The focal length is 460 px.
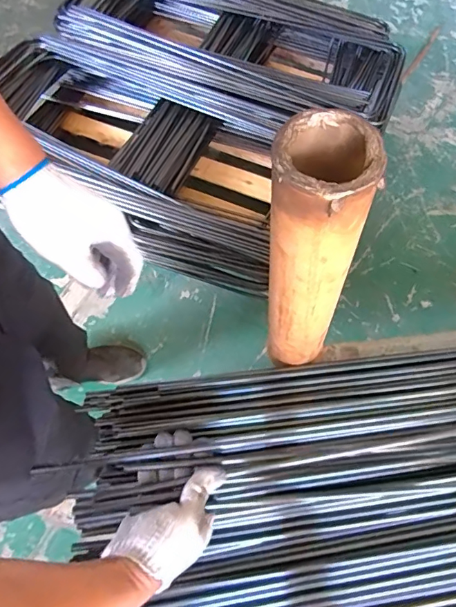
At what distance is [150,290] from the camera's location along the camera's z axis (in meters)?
1.466

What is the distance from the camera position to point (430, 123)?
5.232 feet

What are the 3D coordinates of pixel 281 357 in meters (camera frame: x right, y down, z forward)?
(0.090, 0.078, 0.736)

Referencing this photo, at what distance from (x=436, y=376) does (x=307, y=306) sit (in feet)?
1.115

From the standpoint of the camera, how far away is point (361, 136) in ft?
1.224

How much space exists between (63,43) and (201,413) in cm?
130.4

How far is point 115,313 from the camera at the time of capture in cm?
145.3

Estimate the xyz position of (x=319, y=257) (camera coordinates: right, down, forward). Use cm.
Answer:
(8.7, -4.4, 41.9)

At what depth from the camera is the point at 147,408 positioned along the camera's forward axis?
0.747 meters

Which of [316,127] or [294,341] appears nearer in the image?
[316,127]

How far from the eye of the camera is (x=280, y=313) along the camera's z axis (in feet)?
1.904

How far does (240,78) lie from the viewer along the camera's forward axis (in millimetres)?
1374

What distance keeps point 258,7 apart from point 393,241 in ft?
3.206

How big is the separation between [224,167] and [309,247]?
1.124 metres

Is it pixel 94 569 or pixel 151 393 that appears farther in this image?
pixel 151 393

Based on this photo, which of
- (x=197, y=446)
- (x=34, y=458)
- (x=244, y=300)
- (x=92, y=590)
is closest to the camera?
(x=92, y=590)

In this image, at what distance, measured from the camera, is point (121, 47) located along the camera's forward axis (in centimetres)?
143.7

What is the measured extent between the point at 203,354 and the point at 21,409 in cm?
69.3

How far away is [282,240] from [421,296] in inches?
43.61

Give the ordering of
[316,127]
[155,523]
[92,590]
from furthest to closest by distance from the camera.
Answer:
[155,523] > [92,590] > [316,127]

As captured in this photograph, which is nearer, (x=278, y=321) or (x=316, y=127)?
(x=316, y=127)

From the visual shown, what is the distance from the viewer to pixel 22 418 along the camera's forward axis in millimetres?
717

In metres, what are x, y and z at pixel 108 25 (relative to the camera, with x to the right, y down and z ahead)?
(-0.370, -0.886, 1.445)
